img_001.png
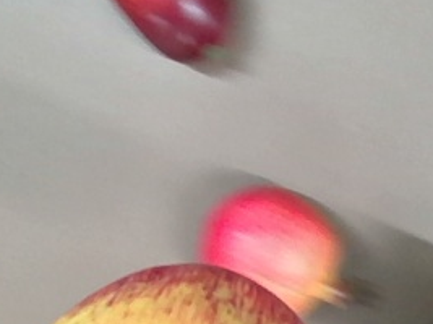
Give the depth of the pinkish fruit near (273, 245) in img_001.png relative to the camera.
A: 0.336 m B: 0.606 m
A: 0.336 m

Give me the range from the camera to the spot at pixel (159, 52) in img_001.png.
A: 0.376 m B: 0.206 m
A: 0.376 m

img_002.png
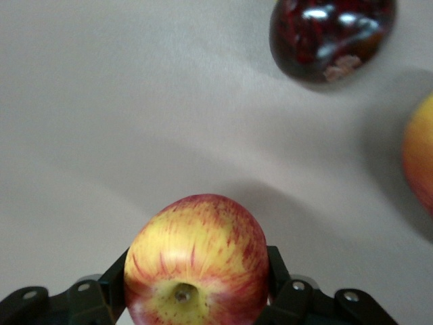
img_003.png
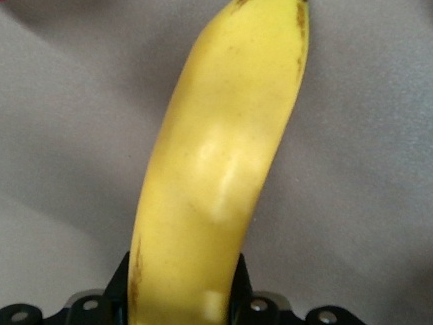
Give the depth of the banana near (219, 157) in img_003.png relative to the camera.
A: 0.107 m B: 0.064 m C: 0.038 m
A: 0.107 m

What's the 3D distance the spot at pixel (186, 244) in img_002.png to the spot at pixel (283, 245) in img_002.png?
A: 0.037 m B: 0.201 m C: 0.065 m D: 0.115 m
D: 0.115 m

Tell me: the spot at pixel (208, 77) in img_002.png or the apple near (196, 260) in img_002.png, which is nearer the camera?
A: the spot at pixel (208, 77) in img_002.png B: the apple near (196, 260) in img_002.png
B: the apple near (196, 260) in img_002.png

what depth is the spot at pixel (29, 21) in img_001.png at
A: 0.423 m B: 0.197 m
A: 0.423 m

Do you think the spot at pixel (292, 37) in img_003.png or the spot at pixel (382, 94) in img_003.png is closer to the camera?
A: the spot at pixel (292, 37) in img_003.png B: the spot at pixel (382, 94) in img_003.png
A: the spot at pixel (292, 37) in img_003.png

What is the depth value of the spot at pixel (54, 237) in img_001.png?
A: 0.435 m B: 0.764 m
A: 0.435 m

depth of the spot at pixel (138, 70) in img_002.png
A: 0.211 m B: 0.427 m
A: 0.211 m

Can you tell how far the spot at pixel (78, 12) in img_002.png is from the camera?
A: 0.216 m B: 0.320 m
A: 0.216 m

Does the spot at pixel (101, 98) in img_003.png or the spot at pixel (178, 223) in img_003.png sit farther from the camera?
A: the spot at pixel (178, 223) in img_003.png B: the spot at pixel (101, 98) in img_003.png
B: the spot at pixel (101, 98) in img_003.png

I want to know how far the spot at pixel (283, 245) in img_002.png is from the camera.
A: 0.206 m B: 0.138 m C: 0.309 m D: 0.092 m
A: 0.206 m

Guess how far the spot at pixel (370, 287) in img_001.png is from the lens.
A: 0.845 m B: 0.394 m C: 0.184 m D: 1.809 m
B: 0.394 m

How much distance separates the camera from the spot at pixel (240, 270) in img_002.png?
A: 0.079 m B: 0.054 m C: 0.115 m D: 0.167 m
C: 0.115 m

